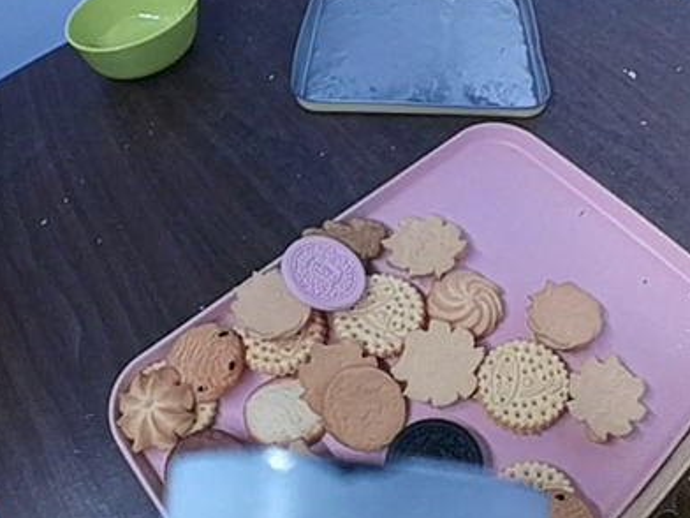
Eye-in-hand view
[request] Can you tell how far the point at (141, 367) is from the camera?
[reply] The depth is 0.304 m.
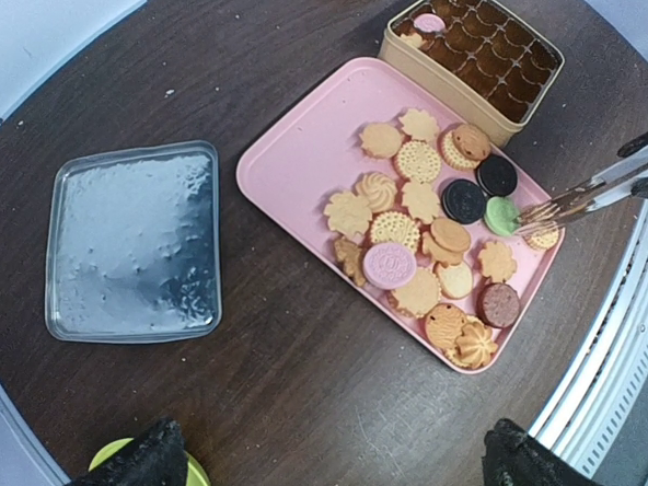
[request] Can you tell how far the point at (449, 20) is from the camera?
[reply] The depth is 0.368 m.
